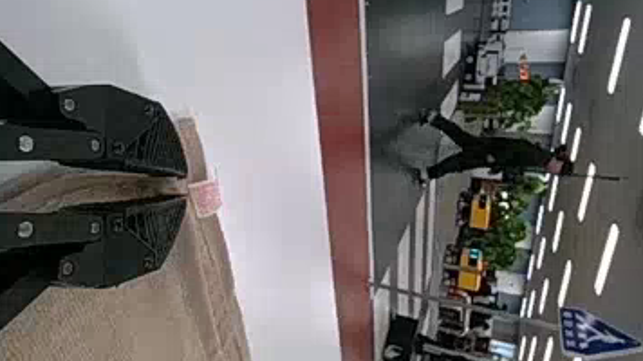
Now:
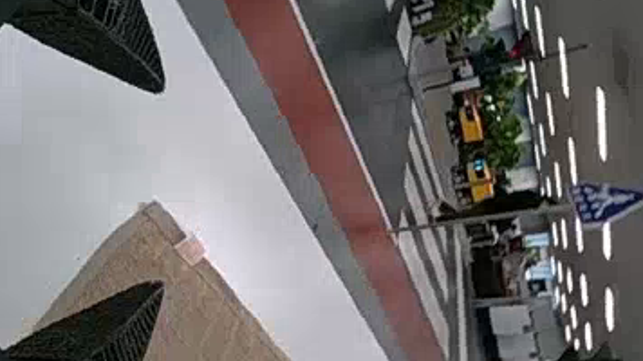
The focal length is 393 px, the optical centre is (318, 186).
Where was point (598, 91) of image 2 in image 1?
[613, 228]
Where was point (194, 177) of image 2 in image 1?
[242, 118]
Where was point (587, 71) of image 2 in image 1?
[610, 203]
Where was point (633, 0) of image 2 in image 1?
out of view
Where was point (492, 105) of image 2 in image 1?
[505, 202]
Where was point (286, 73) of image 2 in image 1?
[332, 93]
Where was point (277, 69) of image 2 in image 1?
[325, 86]
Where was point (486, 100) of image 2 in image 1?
[501, 196]
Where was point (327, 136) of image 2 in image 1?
[347, 168]
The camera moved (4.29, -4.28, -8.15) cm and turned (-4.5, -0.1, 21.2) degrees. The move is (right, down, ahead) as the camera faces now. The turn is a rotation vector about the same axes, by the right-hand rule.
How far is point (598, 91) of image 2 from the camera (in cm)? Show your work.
In image 1: (613, 228)
Lens distortion: small
Corrected for the turn = (613, 228) rotated by (4.5, 0.1, -21.2) degrees = (605, 88)
Shift in x = 605 − 598 = 7 px, too small to triangulate
Depth ≈ 596.0 cm
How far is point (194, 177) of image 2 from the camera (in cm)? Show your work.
In image 1: (242, 118)
Lens distortion: small
Corrected for the turn = (242, 118) rotated by (4.5, 0.1, -21.2) degrees = (216, 119)
Shift in y = 119 − 177 = -58 px
Pixels from centre = 119 − 186 = -67 px
Depth = (focal length × move down − pixels from centre × move ahead) / shift = (393 × (-4.28) − (-67) × (-8.15)) / (-58) = (-1682.04 − 546.05) / (-58) = -2228.09 / (-58) = 38.4 cm
